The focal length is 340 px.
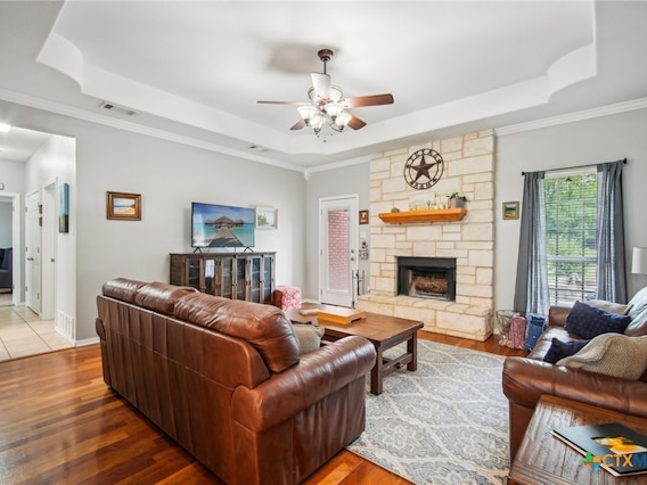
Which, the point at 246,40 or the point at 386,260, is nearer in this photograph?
the point at 246,40

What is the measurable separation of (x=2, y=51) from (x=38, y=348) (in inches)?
122

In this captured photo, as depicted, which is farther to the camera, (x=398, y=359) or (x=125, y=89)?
(x=125, y=89)

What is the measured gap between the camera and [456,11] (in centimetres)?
272

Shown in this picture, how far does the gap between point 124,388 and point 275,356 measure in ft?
5.55

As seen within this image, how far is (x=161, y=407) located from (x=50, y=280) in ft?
14.2

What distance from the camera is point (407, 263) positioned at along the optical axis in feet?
18.3

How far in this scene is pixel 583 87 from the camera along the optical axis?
11.4ft

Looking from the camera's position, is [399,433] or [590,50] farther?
[590,50]

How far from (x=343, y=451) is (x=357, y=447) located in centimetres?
9

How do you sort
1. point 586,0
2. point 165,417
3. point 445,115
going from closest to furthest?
point 165,417
point 586,0
point 445,115

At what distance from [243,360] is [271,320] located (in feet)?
0.70

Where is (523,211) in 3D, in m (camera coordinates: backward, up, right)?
(-4.48, 0.40, 2.57)

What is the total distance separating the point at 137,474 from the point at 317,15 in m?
3.35

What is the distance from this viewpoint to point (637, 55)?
2.88 m

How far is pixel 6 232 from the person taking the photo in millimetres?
8839

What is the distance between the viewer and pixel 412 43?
3147 millimetres

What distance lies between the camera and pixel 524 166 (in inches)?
179

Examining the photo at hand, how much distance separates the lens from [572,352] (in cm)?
190

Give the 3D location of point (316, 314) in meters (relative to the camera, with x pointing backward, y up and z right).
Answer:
(-3.40, -0.72, -0.08)

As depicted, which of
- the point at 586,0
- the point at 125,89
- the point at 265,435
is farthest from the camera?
the point at 125,89

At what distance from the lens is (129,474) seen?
6.06 ft

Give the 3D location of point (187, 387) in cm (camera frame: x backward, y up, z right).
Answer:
(-185, -80, -75)
